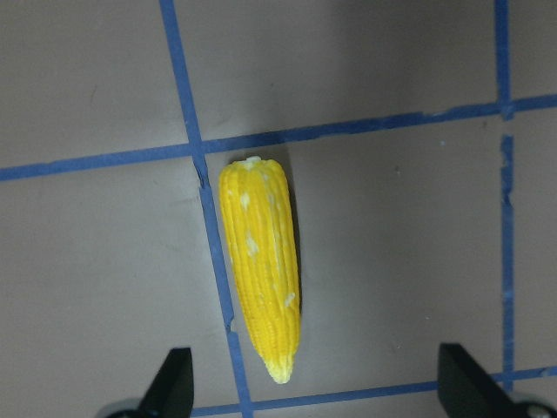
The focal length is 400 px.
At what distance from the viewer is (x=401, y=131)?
0.309 meters

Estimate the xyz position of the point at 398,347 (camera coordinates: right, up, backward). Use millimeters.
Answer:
(104, -122, -359)

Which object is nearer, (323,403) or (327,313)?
(327,313)

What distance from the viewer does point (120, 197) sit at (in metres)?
0.322

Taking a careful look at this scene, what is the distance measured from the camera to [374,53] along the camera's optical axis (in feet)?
0.967

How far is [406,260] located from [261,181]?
14.6 centimetres

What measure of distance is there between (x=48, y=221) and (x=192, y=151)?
0.436 feet

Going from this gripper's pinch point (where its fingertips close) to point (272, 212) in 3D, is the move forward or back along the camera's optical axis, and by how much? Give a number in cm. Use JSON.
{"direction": "forward", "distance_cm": 12.1}

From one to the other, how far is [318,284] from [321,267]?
1.5cm

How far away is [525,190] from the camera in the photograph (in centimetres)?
32.2

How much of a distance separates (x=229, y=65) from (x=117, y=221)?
0.498ft

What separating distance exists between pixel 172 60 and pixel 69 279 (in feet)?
0.656

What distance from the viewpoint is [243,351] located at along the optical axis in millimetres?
359

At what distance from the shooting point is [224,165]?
0.316 m

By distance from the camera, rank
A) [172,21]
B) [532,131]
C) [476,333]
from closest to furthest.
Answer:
[172,21] → [532,131] → [476,333]

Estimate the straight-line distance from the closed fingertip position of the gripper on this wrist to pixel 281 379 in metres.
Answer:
0.188

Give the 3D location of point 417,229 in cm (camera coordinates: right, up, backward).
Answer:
(11.1, -1.5, -33.0)

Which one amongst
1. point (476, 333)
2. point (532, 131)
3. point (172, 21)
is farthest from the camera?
point (476, 333)

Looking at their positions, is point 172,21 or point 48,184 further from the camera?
point 48,184

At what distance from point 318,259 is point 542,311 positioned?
0.662 feet

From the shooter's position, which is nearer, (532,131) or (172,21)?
(172,21)

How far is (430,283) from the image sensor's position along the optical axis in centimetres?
34.3

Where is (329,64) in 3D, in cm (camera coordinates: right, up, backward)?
(3.6, 10.8, -29.7)

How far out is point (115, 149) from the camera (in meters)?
0.312

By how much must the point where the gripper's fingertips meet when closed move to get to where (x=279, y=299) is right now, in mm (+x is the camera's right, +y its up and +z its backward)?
(-13, -8, -139)

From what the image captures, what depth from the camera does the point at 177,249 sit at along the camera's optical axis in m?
0.334

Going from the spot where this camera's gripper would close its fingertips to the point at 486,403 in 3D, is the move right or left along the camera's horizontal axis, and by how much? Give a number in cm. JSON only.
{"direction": "right", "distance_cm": 4.4}
